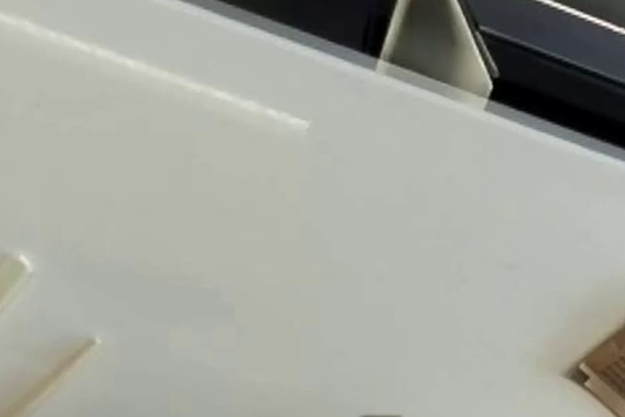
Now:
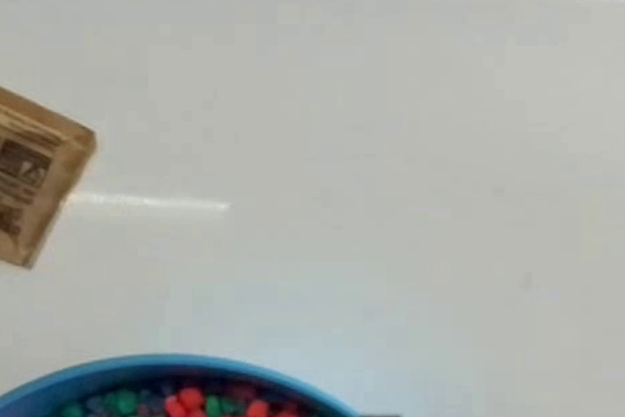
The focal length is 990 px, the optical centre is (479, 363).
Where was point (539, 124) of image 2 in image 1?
out of view
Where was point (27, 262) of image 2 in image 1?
out of view
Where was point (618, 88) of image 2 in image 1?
out of view
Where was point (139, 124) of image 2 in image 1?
out of view
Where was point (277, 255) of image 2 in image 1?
out of view
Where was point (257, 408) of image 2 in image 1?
out of view
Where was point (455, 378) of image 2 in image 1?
out of view
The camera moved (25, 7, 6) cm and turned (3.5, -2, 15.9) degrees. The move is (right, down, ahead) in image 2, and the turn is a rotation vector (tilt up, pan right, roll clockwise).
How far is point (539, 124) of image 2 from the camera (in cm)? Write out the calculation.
In image 1: out of view, so can't triangulate
Estimated depth: about 34.0 cm
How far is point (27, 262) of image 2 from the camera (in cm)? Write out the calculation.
In image 1: out of view, so can't triangulate
Estimated depth: about 32.7 cm
